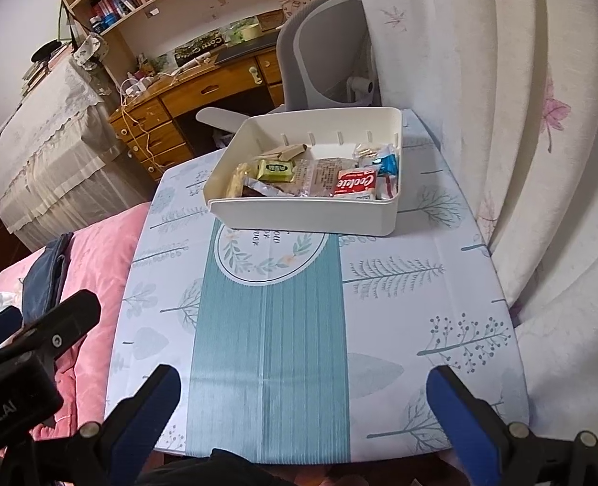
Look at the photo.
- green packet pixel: (x=276, y=170)
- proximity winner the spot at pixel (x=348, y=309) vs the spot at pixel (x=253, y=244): The spot at pixel (x=348, y=309)
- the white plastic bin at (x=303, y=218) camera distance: 0.43 metres
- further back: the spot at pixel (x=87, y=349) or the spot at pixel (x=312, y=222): The spot at pixel (x=87, y=349)
